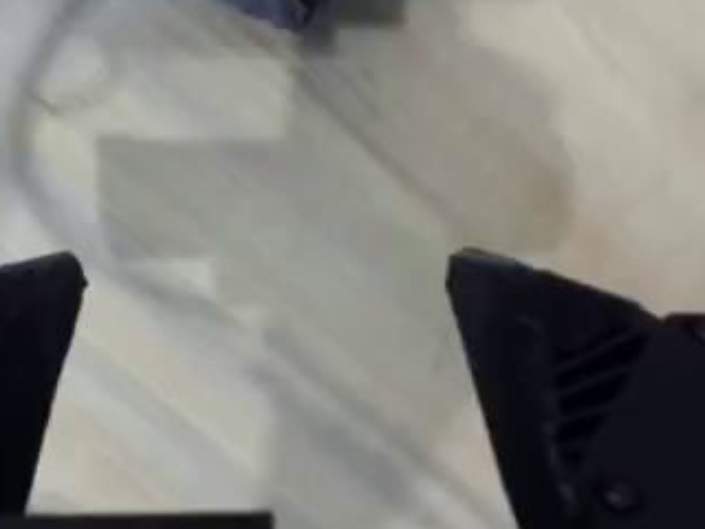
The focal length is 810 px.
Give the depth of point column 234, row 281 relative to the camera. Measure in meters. 0.345
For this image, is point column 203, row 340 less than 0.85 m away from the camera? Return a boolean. true
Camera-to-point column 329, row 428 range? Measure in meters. 0.381
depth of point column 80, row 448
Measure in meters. 0.373
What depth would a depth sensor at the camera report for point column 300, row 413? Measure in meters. 0.376
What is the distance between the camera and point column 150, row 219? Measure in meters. 0.330
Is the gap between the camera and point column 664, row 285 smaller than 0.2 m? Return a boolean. false
